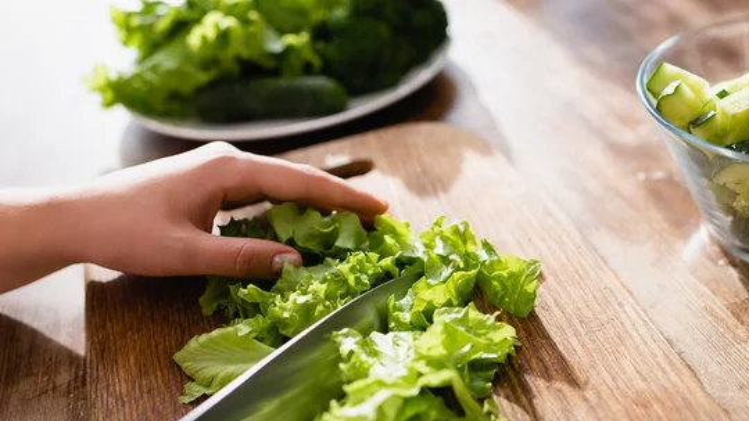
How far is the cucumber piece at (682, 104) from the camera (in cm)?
51.2
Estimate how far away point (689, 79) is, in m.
0.528
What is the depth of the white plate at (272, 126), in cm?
68.1
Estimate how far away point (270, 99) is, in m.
0.679
